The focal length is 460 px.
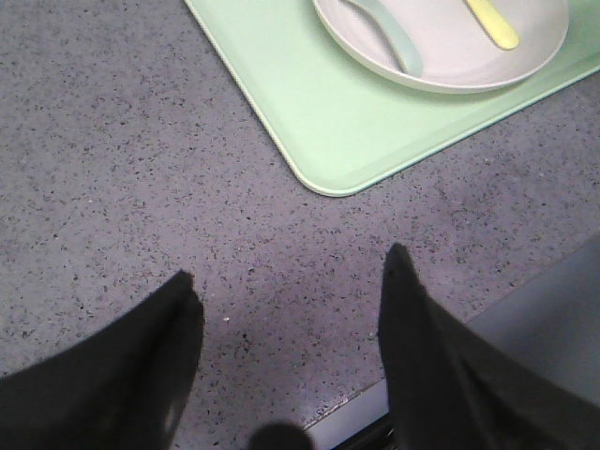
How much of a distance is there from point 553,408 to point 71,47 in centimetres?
40.1

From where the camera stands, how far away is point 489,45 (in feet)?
1.34

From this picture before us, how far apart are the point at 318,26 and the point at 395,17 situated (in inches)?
2.81

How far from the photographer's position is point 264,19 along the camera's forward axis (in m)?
0.40

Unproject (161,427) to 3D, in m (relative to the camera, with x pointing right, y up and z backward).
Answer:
(-0.028, -0.045, -0.093)

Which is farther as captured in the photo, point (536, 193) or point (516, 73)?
point (516, 73)

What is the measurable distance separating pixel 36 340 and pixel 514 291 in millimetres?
302

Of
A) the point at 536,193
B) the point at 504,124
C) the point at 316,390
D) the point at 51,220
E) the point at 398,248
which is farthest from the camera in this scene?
the point at 504,124

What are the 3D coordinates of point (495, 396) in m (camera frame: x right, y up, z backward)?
(0.029, -0.029, -0.070)

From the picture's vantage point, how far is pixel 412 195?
1.113ft

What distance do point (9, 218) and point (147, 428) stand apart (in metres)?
0.27

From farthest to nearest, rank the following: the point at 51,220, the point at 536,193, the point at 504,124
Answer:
the point at 504,124, the point at 536,193, the point at 51,220

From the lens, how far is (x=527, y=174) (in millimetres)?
356

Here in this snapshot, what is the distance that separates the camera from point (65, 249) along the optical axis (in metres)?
0.30

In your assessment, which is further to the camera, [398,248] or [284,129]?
[284,129]

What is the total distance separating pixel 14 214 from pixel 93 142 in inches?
2.76

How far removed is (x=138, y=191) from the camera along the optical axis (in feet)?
1.05

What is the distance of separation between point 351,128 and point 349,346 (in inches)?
6.41

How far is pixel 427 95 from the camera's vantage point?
378mm

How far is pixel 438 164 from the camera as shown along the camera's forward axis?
35.3 centimetres

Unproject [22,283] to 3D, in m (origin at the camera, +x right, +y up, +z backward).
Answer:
(-0.171, -0.049, -0.285)

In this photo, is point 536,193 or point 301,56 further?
point 301,56

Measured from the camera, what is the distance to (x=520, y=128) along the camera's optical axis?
37.5 cm
